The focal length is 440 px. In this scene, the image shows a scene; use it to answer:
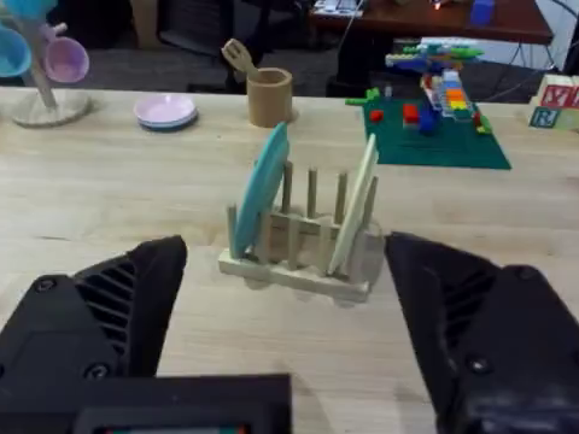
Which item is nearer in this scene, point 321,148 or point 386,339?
point 386,339

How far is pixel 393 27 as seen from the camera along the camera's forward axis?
1248 mm

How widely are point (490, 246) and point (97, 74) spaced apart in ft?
9.558

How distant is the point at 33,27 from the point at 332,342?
1.663 ft

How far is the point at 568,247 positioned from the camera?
1.348 feet

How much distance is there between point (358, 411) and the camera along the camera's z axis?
291 mm

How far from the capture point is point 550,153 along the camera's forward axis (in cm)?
53.1

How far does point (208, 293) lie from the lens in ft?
1.189

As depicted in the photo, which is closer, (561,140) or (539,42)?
(561,140)

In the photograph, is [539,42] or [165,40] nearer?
[539,42]

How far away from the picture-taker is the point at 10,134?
0.547 meters

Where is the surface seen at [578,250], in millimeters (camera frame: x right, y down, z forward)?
(264, 30, 408)

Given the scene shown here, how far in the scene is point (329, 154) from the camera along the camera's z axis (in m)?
0.524

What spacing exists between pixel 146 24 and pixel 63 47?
278.1 cm

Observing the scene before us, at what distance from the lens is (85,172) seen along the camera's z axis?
0.488 meters

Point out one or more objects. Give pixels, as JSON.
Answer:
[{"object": "dish rack", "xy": [302, 241]}]

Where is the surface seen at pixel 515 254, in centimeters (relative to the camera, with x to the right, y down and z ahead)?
(20.4, 3.4, 40.3)

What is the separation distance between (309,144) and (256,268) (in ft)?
0.736
